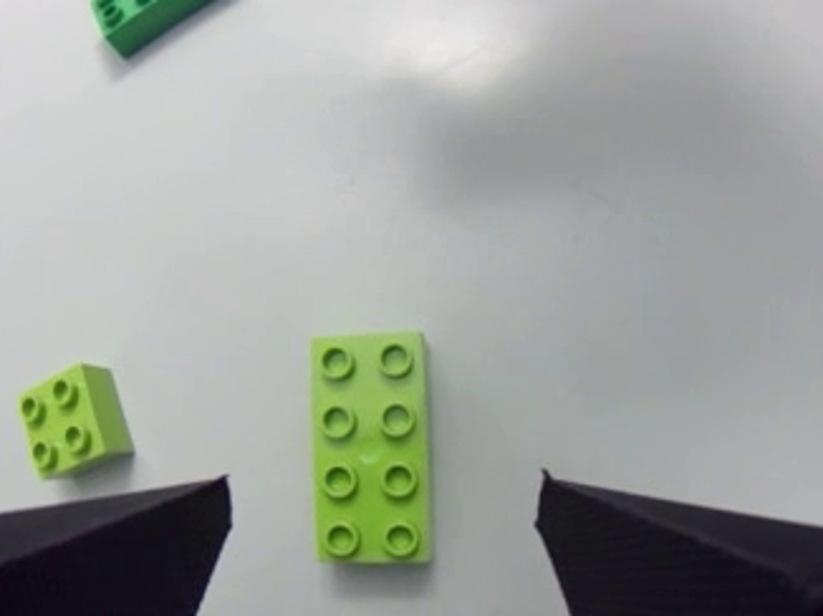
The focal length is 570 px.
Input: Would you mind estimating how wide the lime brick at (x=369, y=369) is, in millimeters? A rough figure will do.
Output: 31 mm
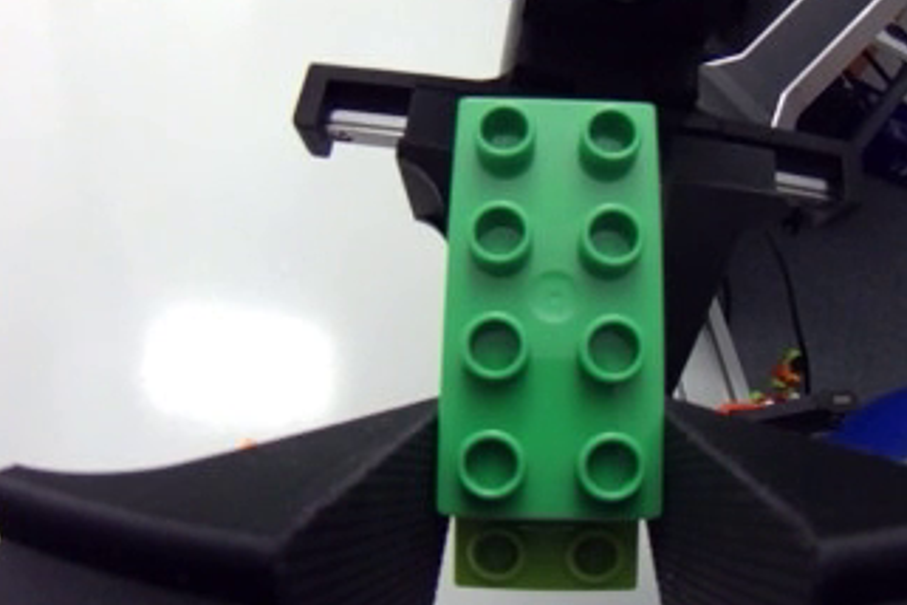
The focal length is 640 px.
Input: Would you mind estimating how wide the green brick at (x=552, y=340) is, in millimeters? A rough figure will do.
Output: 31 mm
